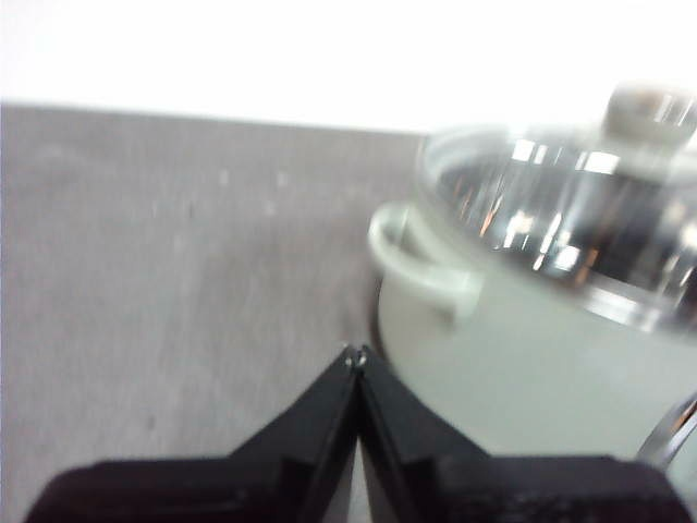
Along the gripper's pointing direction, the pot at <523, 339> lies ahead of the fingertips by 8.2 cm.
Compared with the jaws, the pot at <523, 339> is off to the right.
